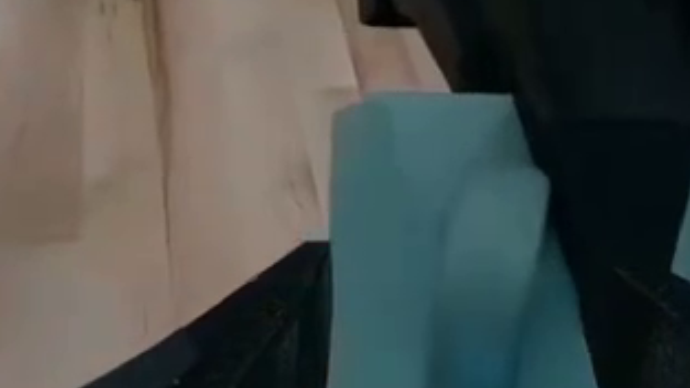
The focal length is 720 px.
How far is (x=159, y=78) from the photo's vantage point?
50.3cm

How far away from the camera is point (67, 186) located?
442 millimetres

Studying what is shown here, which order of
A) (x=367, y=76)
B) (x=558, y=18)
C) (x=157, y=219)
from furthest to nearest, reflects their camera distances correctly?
(x=367, y=76) > (x=157, y=219) > (x=558, y=18)

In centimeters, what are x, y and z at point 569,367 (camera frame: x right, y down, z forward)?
(4.1, 3.1, 12.8)

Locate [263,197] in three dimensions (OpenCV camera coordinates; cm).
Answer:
(-5.0, 0.2, 45.7)

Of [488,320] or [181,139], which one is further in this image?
[181,139]

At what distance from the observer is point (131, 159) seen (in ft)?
1.511

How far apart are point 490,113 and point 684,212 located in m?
0.038

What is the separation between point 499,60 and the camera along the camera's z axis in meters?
0.127

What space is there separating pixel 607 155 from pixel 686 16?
1.14 inches

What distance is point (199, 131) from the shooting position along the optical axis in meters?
0.481

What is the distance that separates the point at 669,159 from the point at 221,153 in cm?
38.1

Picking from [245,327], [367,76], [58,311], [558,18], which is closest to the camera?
[245,327]

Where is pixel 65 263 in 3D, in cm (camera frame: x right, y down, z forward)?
(-15.5, 3.8, 41.3)

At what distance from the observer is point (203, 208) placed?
44.7 cm

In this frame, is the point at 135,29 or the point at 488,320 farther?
the point at 135,29

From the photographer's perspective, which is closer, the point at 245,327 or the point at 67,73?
the point at 245,327

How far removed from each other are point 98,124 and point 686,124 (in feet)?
1.370

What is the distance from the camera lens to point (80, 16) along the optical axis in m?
0.528

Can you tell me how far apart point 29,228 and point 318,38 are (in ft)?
0.812

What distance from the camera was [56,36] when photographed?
0.512m

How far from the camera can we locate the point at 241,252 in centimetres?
43.2

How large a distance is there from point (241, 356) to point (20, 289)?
36.9 centimetres
